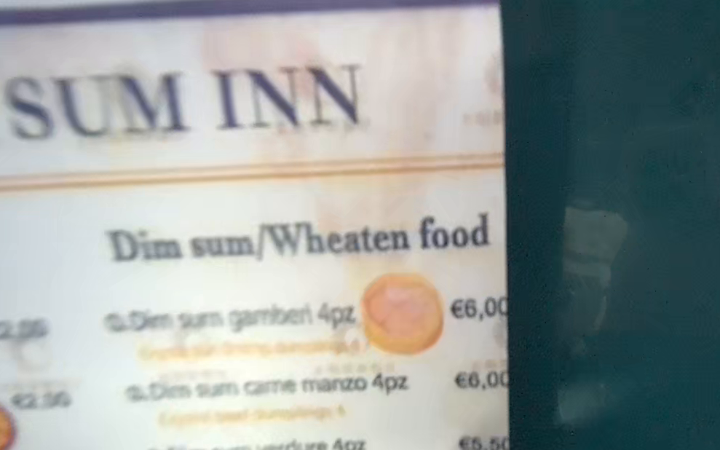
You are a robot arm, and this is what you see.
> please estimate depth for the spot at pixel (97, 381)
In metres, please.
Around 0.090 m.
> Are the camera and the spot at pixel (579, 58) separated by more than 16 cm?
No
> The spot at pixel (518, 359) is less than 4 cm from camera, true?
No
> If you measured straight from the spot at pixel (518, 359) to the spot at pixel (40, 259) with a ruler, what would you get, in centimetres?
roughly 7.7 cm
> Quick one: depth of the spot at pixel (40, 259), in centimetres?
About 8.6 cm from the camera.
